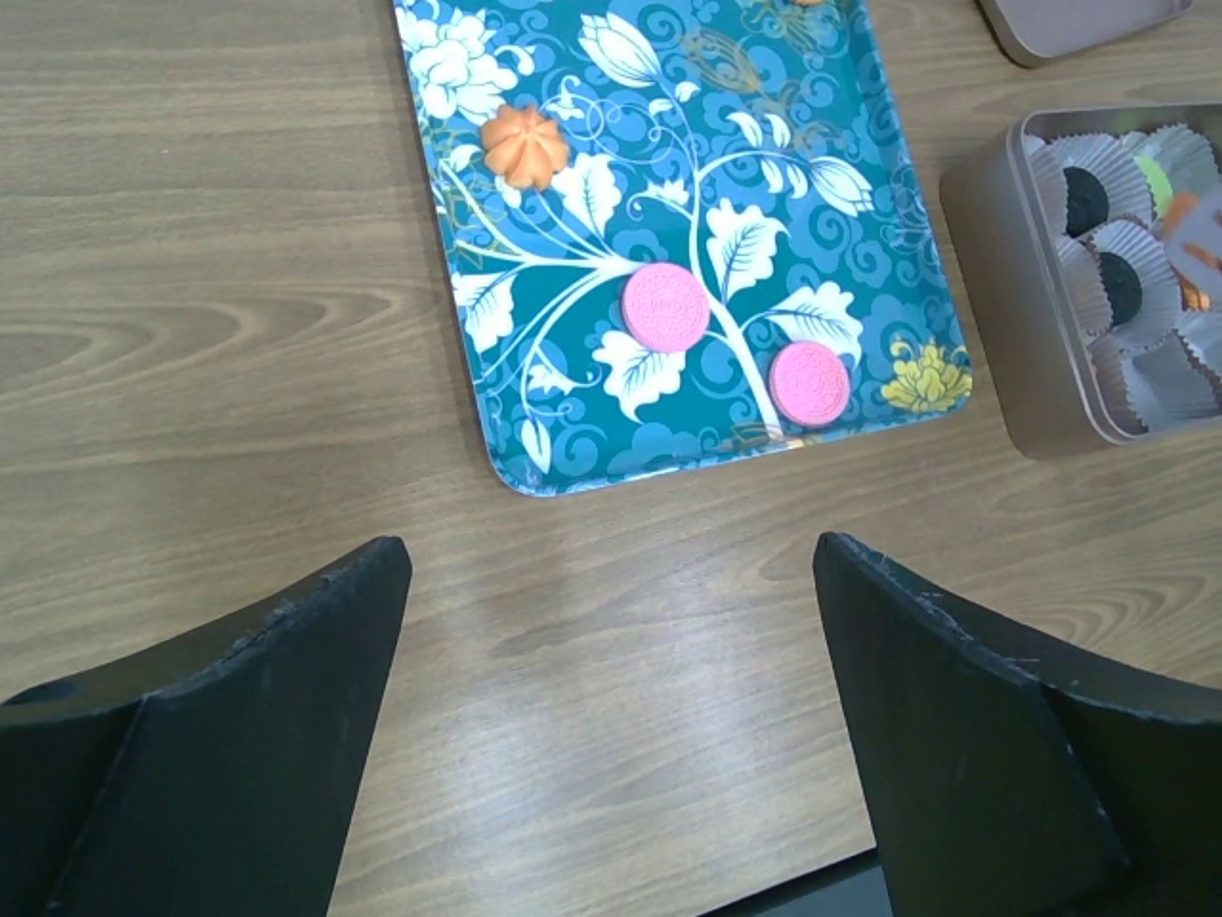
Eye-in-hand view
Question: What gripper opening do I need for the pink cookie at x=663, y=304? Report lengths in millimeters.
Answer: 44 mm

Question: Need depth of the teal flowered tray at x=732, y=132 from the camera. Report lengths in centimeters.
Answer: 39.6 cm

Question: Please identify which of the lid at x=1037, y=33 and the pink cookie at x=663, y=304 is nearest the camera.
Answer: the pink cookie

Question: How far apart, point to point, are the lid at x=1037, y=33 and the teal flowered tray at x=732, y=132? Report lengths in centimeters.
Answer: 24.4 cm

